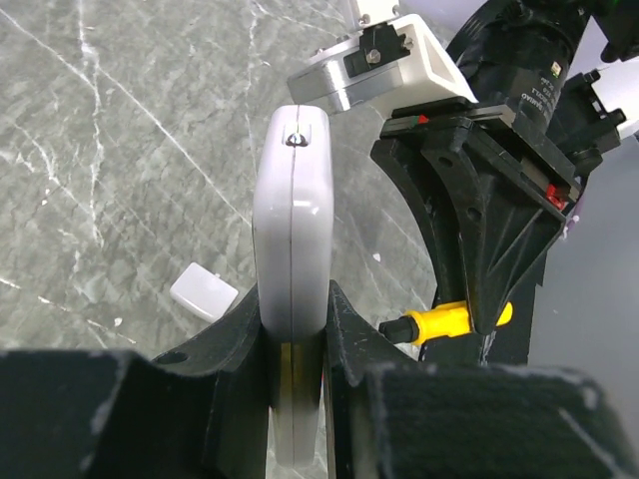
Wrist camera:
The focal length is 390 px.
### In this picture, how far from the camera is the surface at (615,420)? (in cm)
The surface at (615,420) sits about 3.4 cm away.

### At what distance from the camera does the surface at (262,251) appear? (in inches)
Around 3.2 in.

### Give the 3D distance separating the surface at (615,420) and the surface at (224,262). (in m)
Best guess: 0.337 m.

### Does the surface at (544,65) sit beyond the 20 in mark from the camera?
no

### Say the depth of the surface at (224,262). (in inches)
It's about 13.9 in away.

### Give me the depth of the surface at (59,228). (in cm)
32.1 cm from the camera.

